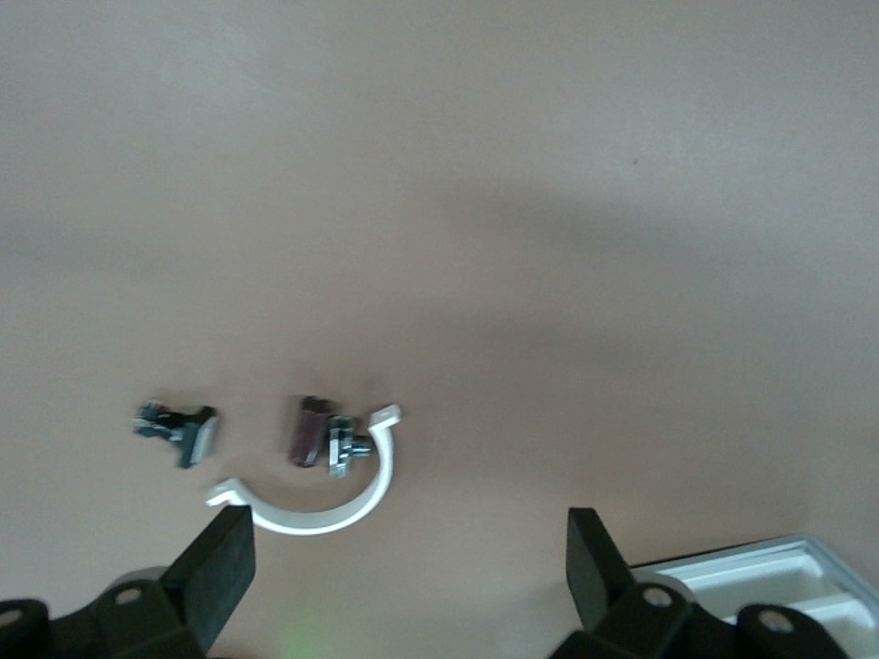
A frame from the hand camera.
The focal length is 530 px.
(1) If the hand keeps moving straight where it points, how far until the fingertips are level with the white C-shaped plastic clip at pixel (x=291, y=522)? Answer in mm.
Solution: 354 millimeters.
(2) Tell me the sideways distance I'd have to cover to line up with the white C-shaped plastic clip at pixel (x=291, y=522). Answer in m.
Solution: About 0.143 meters to the left.
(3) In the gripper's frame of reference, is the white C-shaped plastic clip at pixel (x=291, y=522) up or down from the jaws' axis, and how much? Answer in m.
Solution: Go 0.157 meters down.
